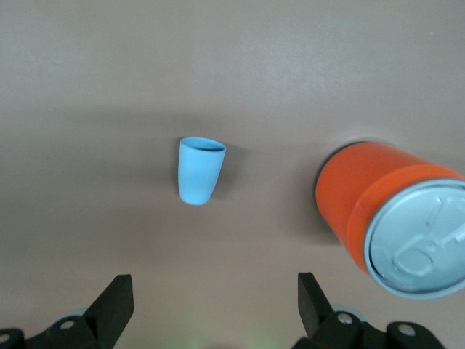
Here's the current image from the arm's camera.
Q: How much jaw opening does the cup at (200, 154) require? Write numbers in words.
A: seven centimetres
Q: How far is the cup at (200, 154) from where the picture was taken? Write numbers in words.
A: forty-six centimetres
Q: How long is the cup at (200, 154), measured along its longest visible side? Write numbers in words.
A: twelve centimetres
